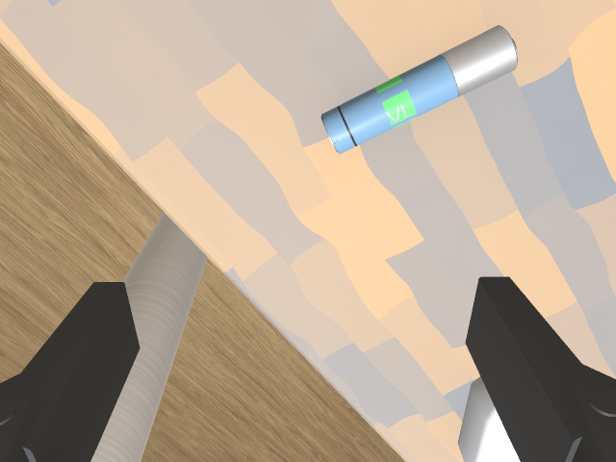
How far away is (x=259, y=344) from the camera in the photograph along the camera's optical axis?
51.88 inches

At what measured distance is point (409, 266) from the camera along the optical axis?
0.447ft

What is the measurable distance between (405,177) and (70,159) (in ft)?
3.588

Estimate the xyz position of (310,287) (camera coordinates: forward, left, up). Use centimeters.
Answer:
(13.9, -0.1, -1.7)

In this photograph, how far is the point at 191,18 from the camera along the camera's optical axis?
0.104 metres

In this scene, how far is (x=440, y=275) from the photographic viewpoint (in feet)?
0.453

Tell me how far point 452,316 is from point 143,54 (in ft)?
0.376

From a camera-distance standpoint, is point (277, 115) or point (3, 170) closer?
point (277, 115)

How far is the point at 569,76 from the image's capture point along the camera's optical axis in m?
0.111

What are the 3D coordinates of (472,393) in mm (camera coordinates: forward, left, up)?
(155, -55, -55)

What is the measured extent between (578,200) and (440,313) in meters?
0.051

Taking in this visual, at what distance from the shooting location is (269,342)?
131.5 centimetres

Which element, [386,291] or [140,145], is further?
[386,291]

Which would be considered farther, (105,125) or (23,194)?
(23,194)

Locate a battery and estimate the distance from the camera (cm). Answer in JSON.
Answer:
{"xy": [422, 89], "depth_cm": 10.2}

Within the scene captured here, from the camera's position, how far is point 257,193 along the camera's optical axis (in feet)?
0.408

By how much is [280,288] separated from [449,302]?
5.2 centimetres

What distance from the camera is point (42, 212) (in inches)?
43.63
